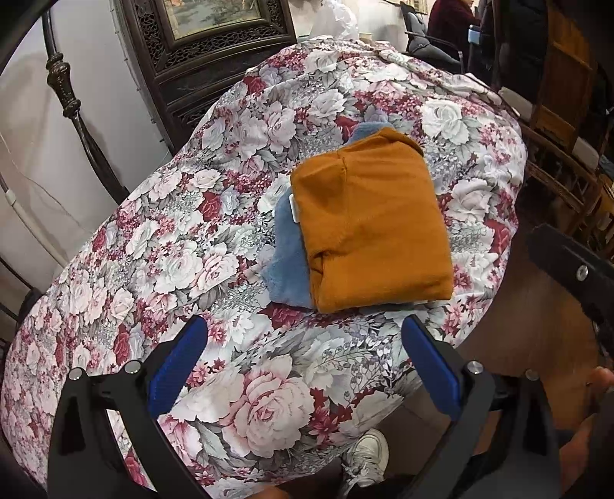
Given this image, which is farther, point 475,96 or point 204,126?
point 204,126

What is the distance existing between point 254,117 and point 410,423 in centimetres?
109.0

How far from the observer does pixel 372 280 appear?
0.910ft

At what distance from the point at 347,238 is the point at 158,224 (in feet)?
1.88

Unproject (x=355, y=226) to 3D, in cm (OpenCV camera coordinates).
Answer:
(7.2, -3.4, 31.1)

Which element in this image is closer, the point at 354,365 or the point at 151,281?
the point at 354,365

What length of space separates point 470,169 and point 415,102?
188 millimetres

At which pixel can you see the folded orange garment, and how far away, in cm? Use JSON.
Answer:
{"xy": [372, 222], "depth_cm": 30.4}

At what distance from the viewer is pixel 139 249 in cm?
55.3

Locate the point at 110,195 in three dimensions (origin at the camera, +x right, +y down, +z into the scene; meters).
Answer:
(-0.824, -0.238, 0.750)

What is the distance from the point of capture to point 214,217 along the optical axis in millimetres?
573

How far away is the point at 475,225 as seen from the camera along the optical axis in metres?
0.32

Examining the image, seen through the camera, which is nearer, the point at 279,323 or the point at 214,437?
the point at 214,437

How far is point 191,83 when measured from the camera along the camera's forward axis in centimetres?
66.0

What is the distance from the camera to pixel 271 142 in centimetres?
59.4

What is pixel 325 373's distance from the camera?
0.798 feet

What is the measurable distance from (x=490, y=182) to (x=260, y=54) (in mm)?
938

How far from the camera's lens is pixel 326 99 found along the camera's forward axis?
48.3cm
